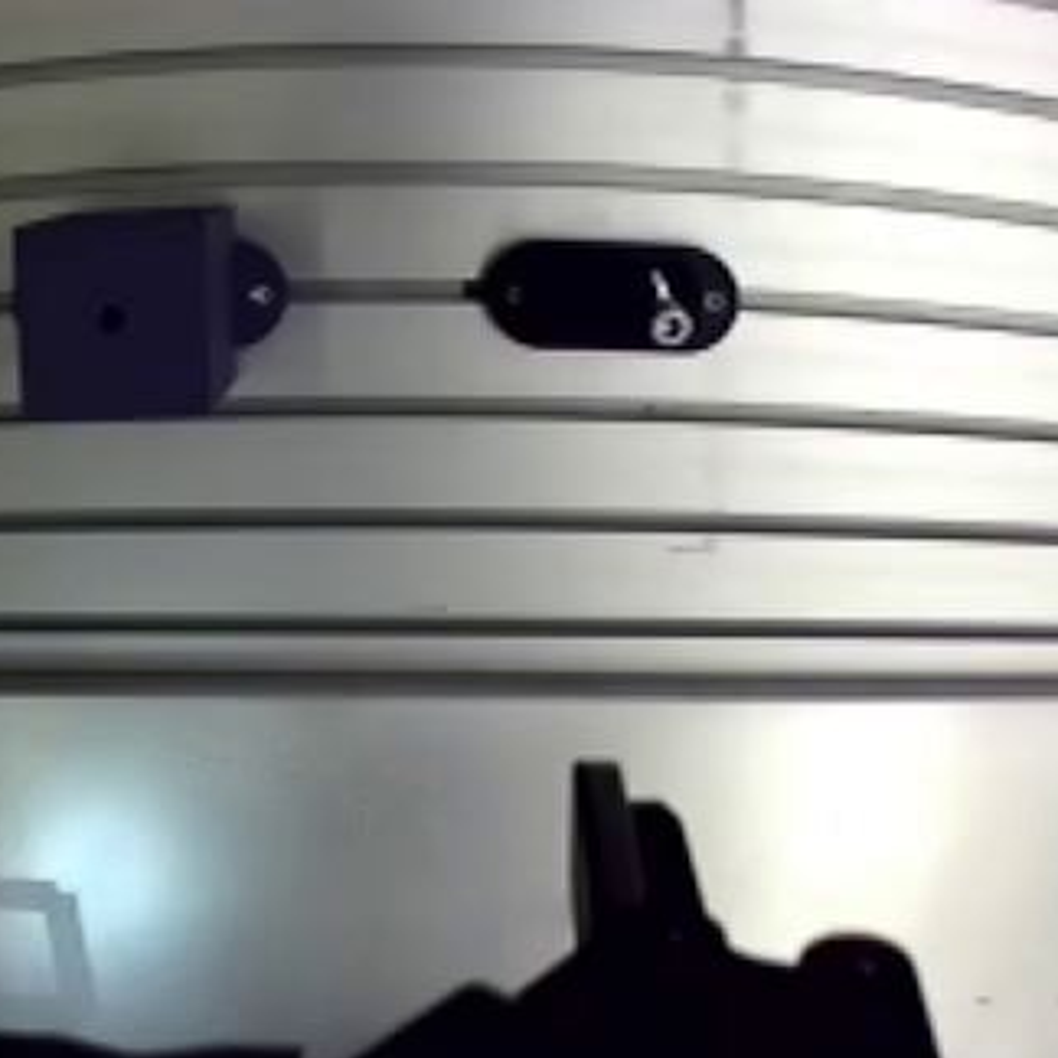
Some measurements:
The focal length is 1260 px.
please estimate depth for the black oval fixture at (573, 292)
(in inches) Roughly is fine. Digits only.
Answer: 19
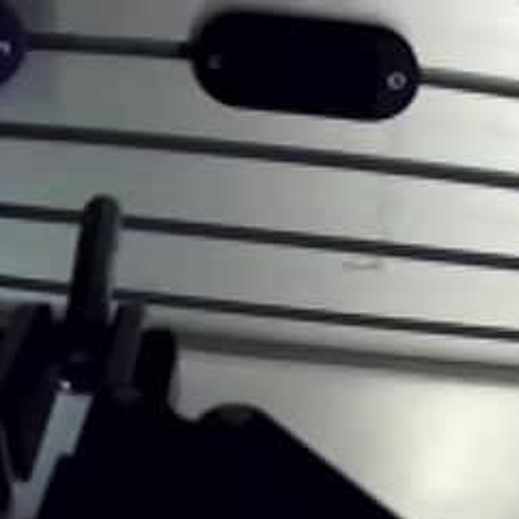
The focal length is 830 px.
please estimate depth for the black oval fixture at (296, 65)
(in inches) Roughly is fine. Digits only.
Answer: 14
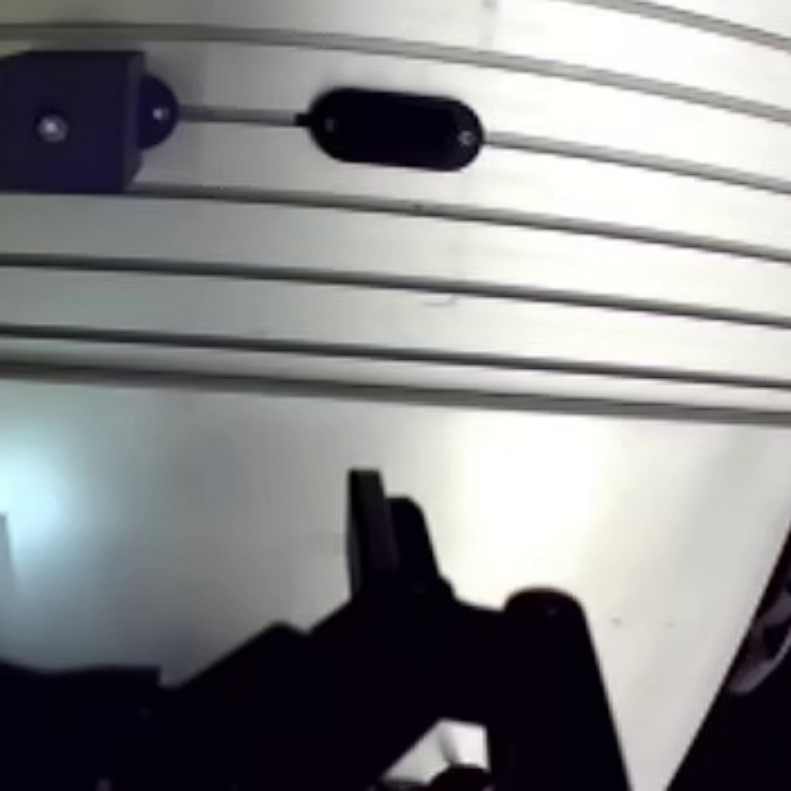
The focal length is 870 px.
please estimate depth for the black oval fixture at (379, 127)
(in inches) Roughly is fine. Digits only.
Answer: 19
